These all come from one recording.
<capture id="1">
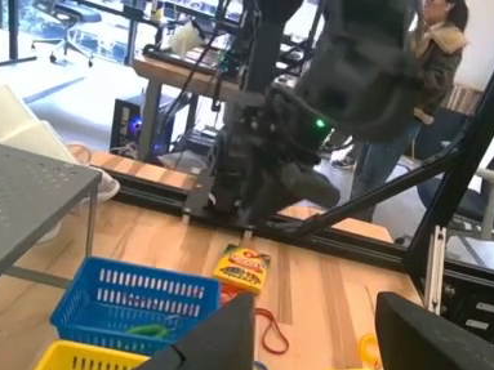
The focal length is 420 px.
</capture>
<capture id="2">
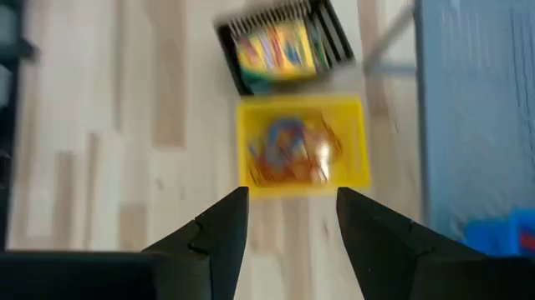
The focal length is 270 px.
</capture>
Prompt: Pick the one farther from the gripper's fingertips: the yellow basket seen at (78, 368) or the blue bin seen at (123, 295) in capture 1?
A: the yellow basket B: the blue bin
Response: B

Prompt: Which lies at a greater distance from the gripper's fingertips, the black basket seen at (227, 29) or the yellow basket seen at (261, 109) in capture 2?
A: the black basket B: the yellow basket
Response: A

